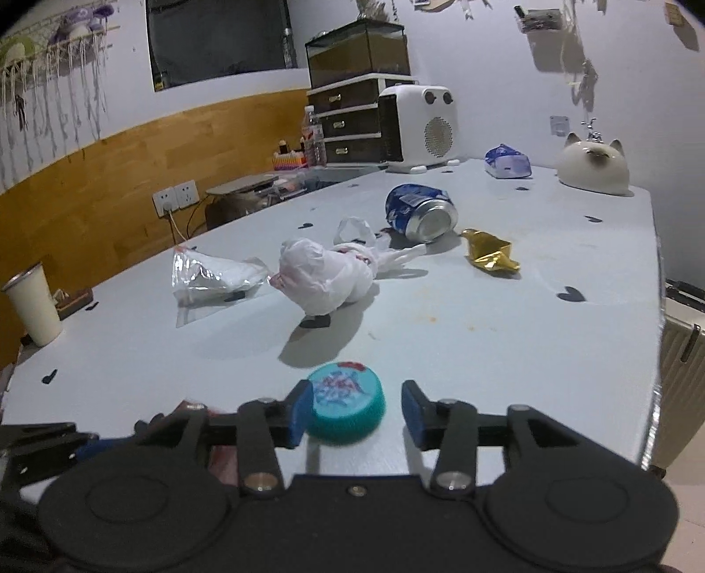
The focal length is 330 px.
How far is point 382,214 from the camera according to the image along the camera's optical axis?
50.2 centimetres

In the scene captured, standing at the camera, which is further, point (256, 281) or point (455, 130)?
point (455, 130)

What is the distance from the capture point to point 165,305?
34.6 cm

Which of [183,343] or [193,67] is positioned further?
[193,67]

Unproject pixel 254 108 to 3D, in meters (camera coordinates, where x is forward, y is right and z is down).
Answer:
(1.088, -0.419, -0.787)

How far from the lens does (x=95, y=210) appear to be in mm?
812

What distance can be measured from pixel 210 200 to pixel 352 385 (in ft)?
3.817

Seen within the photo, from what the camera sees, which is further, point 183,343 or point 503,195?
point 503,195

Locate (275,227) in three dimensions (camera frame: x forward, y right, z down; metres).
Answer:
(0.529, -0.142, -0.132)

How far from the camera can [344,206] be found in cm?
57.4

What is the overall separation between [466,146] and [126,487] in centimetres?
108.8

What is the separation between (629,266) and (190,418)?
0.406 m

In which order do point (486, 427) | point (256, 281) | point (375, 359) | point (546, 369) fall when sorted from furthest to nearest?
1. point (256, 281)
2. point (375, 359)
3. point (546, 369)
4. point (486, 427)

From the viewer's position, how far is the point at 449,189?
0.596 metres

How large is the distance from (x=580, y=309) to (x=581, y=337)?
0.041 metres

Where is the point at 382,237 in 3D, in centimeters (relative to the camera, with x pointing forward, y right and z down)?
(41.9, 2.9, -8.9)

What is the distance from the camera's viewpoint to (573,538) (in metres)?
0.034

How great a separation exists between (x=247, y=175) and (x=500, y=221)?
1.065 meters

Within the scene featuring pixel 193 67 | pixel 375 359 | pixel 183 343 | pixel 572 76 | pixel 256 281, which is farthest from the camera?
pixel 193 67

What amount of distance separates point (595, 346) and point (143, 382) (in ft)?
1.170

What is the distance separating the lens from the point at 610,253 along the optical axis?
0.990ft

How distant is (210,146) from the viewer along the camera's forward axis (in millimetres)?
1028

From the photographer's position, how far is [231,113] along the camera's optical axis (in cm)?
103.3
